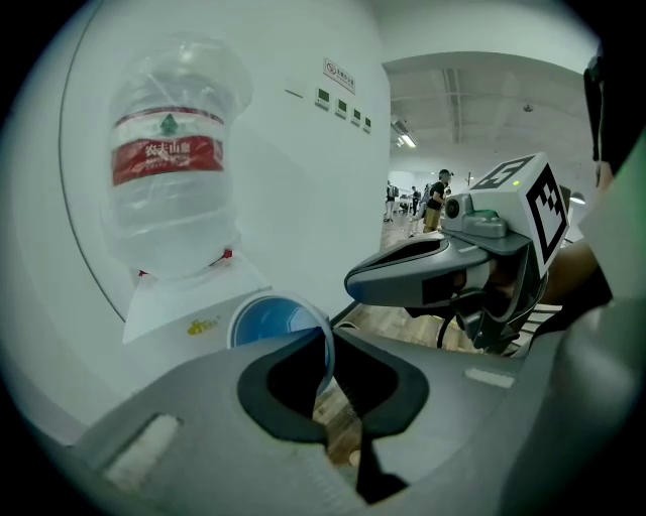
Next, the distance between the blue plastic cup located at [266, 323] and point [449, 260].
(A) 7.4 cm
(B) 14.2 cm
B
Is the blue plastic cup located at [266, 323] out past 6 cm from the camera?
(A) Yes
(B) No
A
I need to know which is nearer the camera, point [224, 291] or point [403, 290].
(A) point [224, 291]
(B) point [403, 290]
B
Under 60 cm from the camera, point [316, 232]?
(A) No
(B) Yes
A
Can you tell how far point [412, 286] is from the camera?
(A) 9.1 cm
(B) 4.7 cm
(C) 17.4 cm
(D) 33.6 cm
A
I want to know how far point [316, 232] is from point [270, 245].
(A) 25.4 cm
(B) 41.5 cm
A
